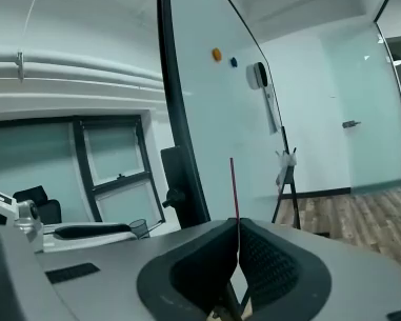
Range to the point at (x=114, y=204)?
83.2 in.

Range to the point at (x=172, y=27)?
7.5 in.

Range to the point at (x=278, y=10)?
67.0 in.

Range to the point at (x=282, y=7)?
64.4 in.

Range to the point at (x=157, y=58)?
90.1 in.

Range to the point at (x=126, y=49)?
73.9 in.

